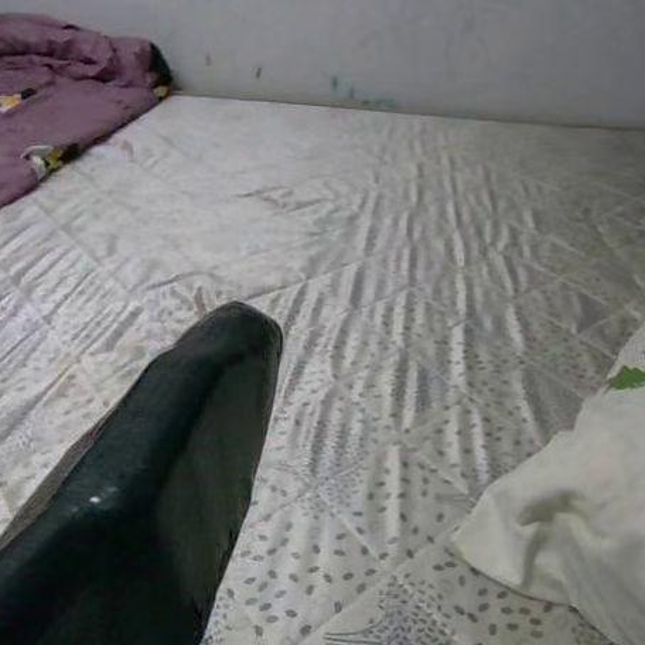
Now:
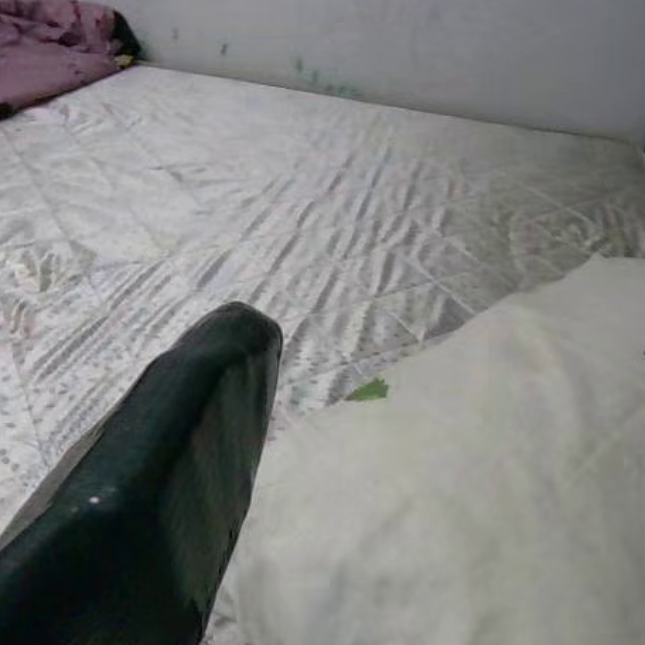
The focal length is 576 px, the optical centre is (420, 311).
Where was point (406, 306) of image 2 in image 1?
[547, 303]
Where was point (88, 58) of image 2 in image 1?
[130, 92]
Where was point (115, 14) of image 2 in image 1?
[151, 46]
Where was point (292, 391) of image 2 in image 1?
[490, 392]
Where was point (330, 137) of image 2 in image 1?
[391, 150]
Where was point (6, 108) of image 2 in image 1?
[74, 149]
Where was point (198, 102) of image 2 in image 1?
[250, 127]
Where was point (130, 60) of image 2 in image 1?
[166, 90]
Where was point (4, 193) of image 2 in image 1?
[117, 233]
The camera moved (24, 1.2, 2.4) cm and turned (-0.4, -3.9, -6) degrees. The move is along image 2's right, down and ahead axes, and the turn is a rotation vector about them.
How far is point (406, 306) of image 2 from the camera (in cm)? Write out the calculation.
Match in image 1: (547, 303)
Lens distortion: small
With the camera's turn undone = (547, 303) rotated by (0.4, 3.9, 6) degrees = (589, 314)
Disparity in x = 589 − 406 = 183 px
Pixels from centre = 589 − 420 = 169 px
Depth = (focal length × move right − pixels from centre × move ahead) / disparity = (576 × 24 − 169 × 2.4) / 183 = (13824 − 405.6) / 183 = 13418.4 / 183 = 73.3 cm
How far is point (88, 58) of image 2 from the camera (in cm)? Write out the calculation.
Match in image 1: (130, 92)
Lens distortion: small
With the camera's turn undone = (130, 92) rotated by (0.4, 3.9, 6) degrees = (200, 68)
Disparity in x = 200 − 88 = 112 px
Pixels from centre = 200 − 420 = -220 px
Depth = (focal length × move right − pixels from centre × move ahead) / disparity = (576 × 24 − (-220) × 2.4) / 112 = (13824 − (-528)) / 112 = 14352 / 112 = 128.1 cm
